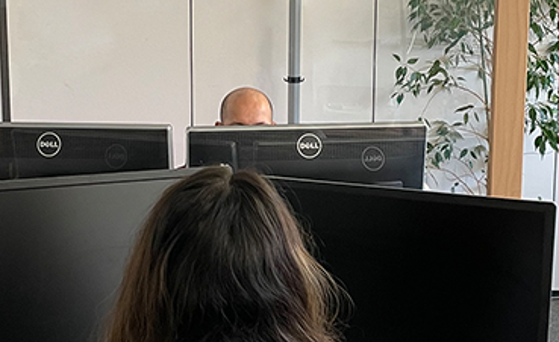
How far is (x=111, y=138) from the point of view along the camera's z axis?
183 cm

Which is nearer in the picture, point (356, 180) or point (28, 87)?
point (356, 180)

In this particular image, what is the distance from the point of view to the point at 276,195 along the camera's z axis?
1.08m

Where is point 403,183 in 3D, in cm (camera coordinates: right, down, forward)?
(26, 3, 186)

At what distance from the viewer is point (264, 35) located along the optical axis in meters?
3.15

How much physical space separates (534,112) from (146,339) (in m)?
3.42

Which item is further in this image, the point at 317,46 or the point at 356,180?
the point at 317,46

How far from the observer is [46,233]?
4.89 ft

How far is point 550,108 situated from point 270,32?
171cm

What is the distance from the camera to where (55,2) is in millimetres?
3077

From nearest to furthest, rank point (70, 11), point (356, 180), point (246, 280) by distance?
1. point (246, 280)
2. point (356, 180)
3. point (70, 11)

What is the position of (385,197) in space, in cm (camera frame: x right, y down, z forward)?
(17, 4, 145)

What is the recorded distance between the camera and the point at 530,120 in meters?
4.18

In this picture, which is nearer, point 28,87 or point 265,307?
point 265,307

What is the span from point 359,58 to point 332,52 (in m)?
0.10

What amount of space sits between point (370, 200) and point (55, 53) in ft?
6.39

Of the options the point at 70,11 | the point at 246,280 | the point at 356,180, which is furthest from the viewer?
the point at 70,11

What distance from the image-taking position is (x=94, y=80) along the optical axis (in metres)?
3.15

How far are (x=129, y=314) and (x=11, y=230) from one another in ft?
1.59

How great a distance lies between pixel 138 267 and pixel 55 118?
7.22 feet

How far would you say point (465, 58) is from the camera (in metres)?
3.02

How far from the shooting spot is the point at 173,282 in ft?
3.33

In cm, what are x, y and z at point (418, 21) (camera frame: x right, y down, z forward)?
(48, -51, 309)
